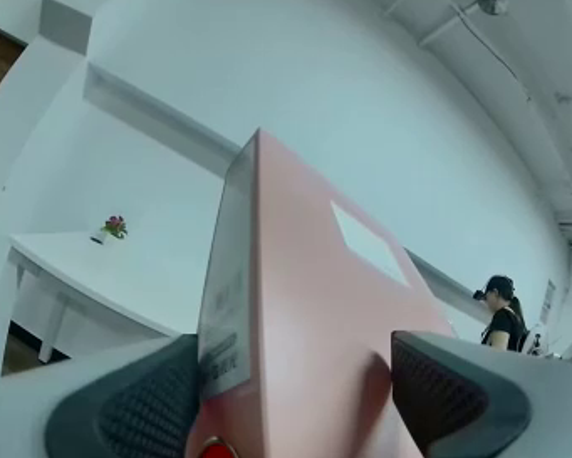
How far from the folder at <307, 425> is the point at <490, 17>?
~2459 millimeters
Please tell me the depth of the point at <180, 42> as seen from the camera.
~1148 millimeters
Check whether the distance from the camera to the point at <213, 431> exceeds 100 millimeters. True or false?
False
